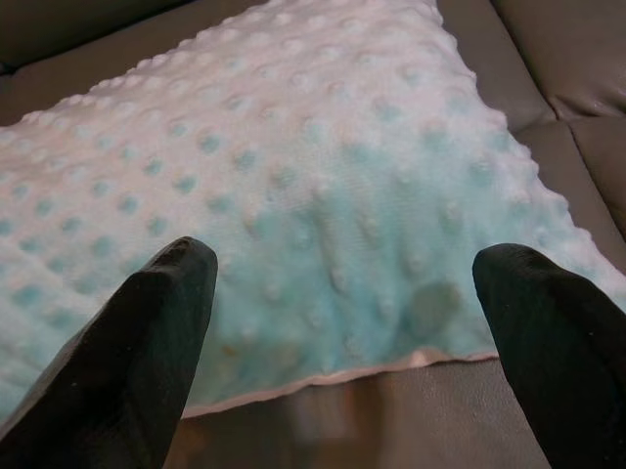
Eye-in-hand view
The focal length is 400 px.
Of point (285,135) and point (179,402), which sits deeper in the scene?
point (285,135)
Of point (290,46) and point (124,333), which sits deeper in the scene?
point (290,46)
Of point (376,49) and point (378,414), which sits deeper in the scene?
point (378,414)
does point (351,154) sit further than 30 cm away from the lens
no
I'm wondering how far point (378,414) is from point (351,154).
around 12.9 cm
